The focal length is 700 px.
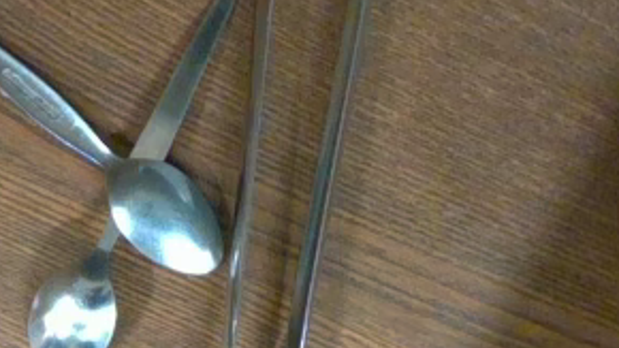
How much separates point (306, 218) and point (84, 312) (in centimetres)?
7.9

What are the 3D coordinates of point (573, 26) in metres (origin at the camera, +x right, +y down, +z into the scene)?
(0.089, -0.050, 0.256)

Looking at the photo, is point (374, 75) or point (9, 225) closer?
point (9, 225)

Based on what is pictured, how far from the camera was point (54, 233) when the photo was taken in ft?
0.72

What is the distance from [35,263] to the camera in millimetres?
217

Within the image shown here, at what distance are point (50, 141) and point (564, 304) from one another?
0.598ft

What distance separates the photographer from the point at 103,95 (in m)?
0.23

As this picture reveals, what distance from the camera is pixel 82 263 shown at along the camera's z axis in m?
0.22

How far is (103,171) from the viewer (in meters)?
0.22

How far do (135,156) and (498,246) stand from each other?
0.13m

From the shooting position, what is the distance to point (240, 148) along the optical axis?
0.23 metres

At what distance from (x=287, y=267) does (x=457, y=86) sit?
8.5 centimetres

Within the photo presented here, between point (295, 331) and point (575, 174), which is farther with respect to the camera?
point (575, 174)

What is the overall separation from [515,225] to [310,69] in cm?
8.7

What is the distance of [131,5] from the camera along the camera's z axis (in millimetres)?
230

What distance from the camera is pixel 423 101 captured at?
0.803ft

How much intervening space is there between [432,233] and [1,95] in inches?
5.97

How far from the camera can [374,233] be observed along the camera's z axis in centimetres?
23.8

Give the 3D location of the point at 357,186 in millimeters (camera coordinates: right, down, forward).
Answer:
(15, 5, 238)

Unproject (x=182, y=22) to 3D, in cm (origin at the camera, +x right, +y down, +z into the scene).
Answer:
(-4.3, -5.1, 23.2)

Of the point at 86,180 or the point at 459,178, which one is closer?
the point at 86,180
